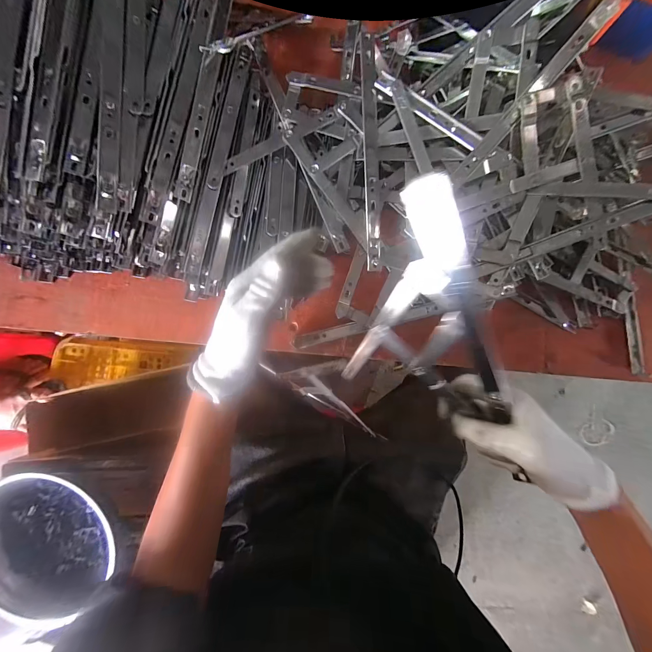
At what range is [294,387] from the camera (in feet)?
1.808

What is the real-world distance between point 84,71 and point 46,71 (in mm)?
34

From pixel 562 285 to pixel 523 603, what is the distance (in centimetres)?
126.4

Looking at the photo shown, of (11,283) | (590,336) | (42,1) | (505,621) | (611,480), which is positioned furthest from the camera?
(505,621)

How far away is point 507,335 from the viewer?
17.32 inches

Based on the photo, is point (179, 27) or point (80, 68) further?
point (179, 27)

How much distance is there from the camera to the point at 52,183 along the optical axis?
1.051ft

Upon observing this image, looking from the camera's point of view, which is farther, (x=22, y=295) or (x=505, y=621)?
(x=505, y=621)

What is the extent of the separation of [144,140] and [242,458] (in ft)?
1.535

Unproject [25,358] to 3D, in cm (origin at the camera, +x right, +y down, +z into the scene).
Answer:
(-84.7, 9.2, 83.2)

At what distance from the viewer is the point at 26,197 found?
1.033 feet

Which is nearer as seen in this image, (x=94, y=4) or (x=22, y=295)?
(x=94, y=4)

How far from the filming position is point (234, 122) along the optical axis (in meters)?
0.384

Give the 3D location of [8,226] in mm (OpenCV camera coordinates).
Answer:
(-352, -110, 327)

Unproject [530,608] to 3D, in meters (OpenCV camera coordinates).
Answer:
(0.716, 0.987, 1.031)

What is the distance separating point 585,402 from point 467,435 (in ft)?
3.886

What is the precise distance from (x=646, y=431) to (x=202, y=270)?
166.0cm

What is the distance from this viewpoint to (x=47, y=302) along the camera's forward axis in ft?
1.336

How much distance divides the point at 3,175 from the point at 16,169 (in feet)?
0.042

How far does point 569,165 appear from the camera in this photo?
34.9cm

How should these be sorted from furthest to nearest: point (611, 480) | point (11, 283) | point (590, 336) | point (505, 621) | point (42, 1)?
point (505, 621), point (590, 336), point (11, 283), point (42, 1), point (611, 480)

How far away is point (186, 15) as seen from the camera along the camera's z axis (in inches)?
14.19

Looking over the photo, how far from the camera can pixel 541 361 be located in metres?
0.436
